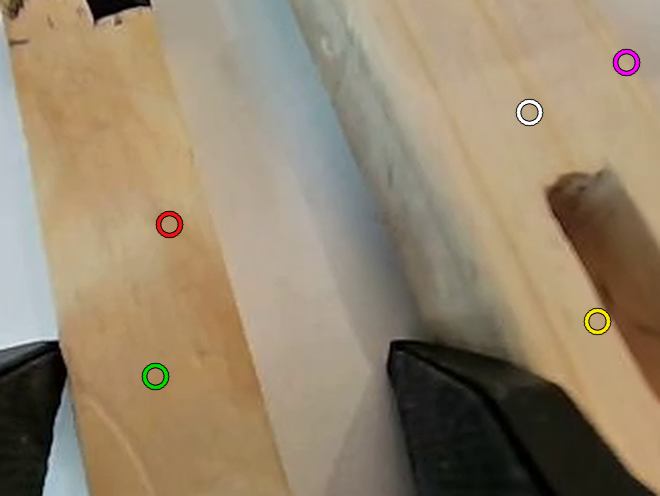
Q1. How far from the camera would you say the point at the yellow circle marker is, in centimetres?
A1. 9.1

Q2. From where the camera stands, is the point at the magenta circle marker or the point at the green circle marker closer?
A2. point at the green circle marker

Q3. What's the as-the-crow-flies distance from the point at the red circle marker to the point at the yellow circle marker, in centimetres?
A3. 6.4

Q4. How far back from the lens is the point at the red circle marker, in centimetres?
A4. 9.8

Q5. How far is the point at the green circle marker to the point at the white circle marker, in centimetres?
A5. 7.0

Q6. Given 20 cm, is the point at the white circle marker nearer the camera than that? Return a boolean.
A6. True

